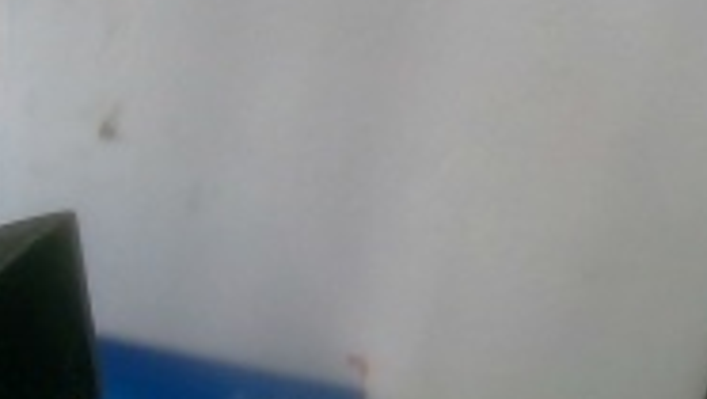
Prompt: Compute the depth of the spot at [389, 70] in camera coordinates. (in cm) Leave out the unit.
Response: 31.2

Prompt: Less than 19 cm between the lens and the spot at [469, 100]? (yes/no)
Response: No.

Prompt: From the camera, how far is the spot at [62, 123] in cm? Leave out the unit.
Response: 32.9

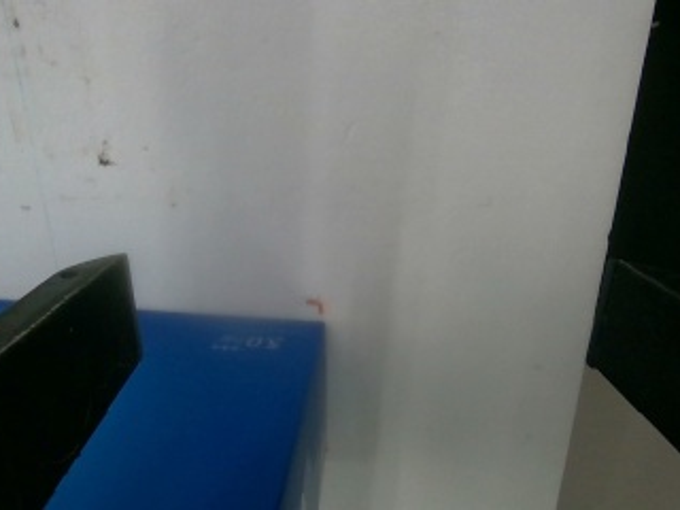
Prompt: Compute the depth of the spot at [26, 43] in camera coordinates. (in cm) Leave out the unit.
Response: 22.1

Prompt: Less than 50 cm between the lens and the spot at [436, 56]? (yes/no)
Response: Yes.

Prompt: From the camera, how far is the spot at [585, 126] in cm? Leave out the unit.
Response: 21.6

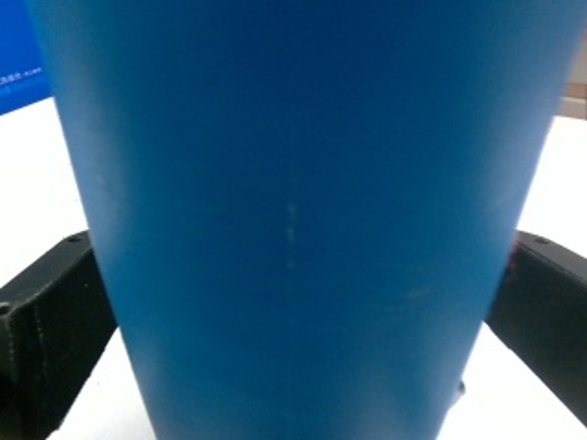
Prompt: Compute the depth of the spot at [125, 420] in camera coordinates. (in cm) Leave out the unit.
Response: 13.5

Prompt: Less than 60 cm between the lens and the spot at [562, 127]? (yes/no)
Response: Yes.

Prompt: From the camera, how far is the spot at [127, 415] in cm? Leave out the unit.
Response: 13.7

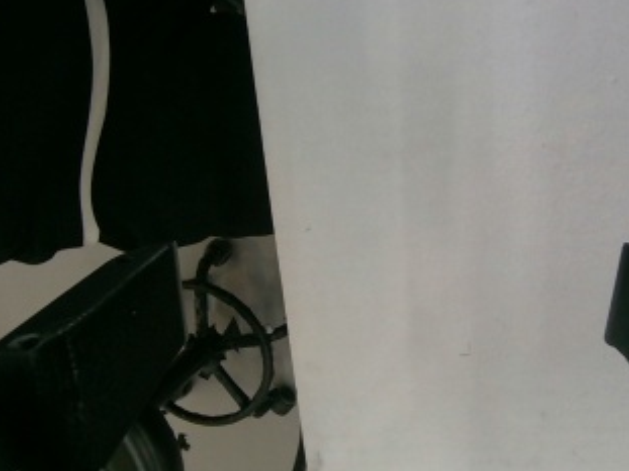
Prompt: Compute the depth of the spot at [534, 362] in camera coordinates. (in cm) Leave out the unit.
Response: 22.2

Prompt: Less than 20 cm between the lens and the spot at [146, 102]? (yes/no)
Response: No.

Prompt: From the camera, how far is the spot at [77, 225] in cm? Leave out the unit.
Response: 40.2

